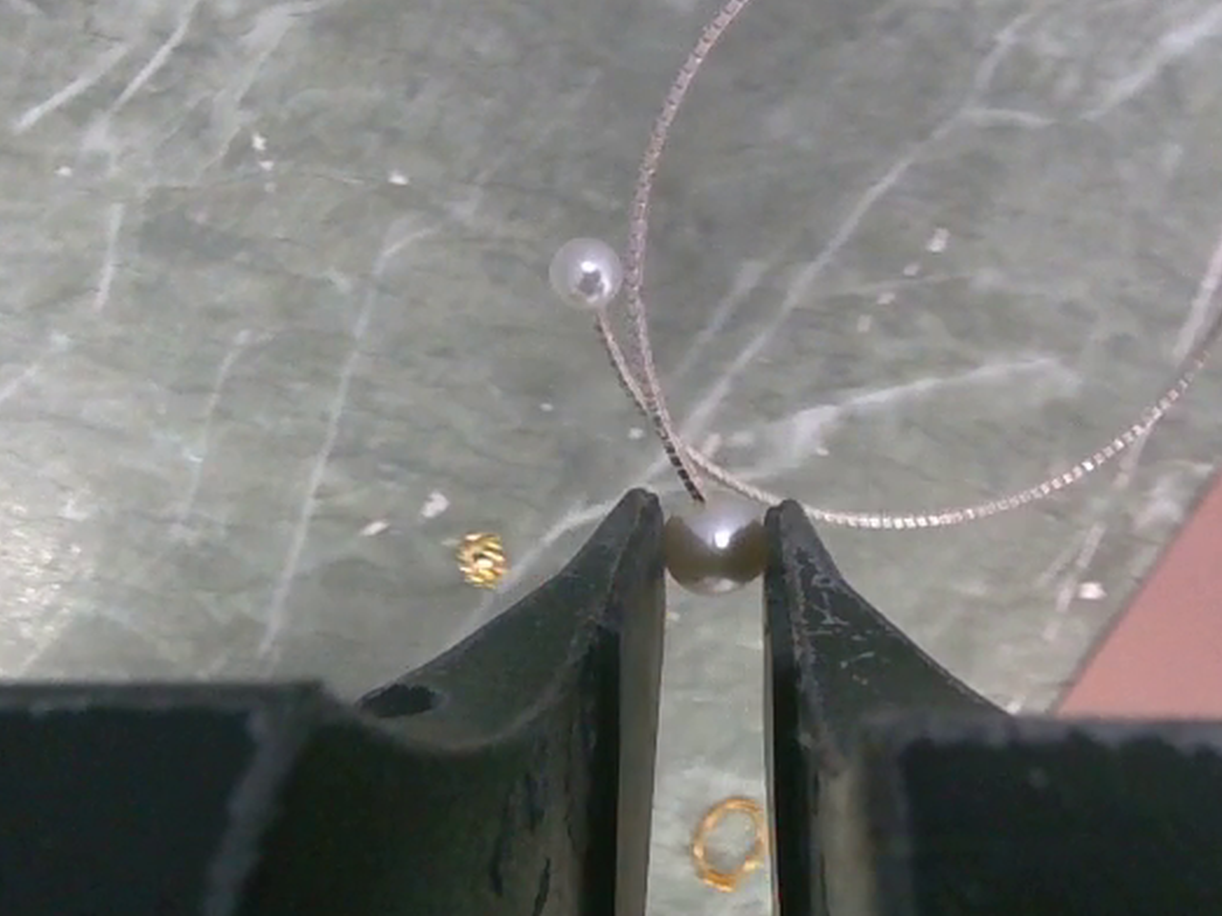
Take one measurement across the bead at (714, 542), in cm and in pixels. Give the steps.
True span ≈ 1.4 cm
Edges: (714, 498), (714, 594)
Span in the image = 594 - 498 = 96 px
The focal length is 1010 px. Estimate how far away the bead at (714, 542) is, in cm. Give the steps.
Depth = focal length · true span / span in the image = 1010 · 1.4 / 96 = 14.7 cm
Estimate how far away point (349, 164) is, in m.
0.206
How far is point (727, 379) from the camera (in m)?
0.252
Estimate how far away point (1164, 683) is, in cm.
30.3
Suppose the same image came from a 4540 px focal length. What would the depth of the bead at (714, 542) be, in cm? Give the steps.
Depth = focal length · true span / span in the image = 4540 · 1.4 / 96 = 66.2 cm
